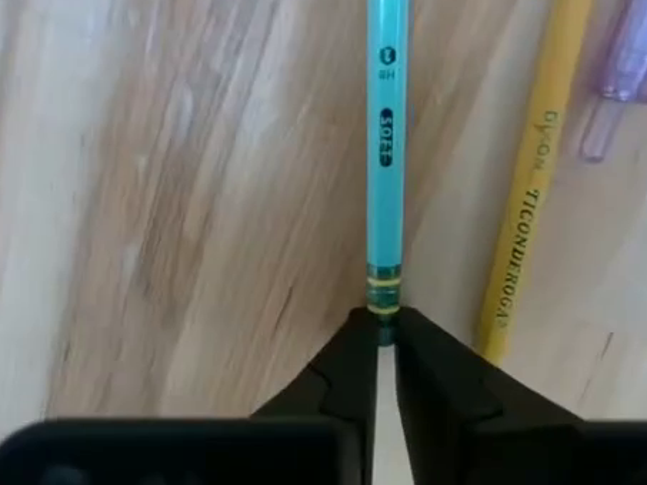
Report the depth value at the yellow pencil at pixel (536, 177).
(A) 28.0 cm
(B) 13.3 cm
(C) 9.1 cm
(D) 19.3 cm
(C) 9.1 cm
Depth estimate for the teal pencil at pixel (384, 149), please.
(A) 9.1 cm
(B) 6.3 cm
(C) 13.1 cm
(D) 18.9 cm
(A) 9.1 cm
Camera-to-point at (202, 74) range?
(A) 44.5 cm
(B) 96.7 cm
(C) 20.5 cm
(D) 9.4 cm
(D) 9.4 cm
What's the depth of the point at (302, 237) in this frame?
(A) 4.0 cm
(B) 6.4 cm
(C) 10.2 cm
(C) 10.2 cm
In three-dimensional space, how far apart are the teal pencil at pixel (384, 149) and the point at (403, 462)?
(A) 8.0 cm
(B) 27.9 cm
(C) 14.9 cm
(A) 8.0 cm
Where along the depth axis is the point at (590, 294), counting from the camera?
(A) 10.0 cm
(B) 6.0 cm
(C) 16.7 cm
(A) 10.0 cm
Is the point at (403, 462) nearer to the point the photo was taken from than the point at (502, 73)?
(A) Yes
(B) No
(B) No
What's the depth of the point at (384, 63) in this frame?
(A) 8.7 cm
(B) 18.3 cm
(A) 8.7 cm
